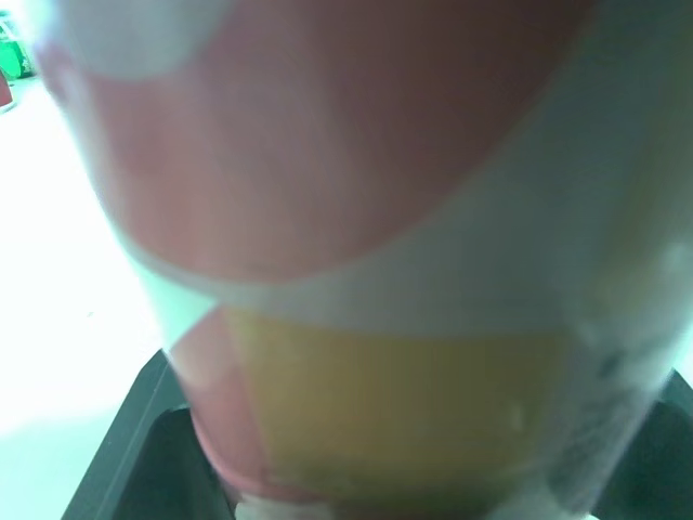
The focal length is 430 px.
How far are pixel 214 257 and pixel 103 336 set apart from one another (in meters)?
0.14

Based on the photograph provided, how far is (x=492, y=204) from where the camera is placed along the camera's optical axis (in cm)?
4.4

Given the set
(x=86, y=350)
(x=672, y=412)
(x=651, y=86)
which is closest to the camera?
(x=651, y=86)

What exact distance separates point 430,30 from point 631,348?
5.0cm

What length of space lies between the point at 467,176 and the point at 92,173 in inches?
1.99

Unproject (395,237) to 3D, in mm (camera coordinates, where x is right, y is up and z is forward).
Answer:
(5, 2, 45)

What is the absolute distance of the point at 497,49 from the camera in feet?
0.12

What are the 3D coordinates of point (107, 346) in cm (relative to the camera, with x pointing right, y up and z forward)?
(-9.0, -3.3, 16.0)

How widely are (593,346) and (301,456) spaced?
0.04 metres

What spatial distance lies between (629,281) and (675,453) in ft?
0.10

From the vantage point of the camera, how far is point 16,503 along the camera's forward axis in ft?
0.36

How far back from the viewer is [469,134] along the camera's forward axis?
4.1 cm

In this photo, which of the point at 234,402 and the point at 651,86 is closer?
the point at 651,86

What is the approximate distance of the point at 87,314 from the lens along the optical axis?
17.5cm

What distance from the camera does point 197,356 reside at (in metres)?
0.06

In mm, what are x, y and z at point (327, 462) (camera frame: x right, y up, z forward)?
(-3, -29, 61)

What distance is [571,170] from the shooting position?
0.141 feet

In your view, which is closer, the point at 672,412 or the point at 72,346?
the point at 672,412

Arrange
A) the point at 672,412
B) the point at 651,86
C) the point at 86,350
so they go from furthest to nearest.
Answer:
1. the point at 86,350
2. the point at 672,412
3. the point at 651,86

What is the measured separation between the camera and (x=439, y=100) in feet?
0.13

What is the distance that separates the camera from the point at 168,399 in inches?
2.58

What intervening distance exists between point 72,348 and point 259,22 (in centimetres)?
16.5
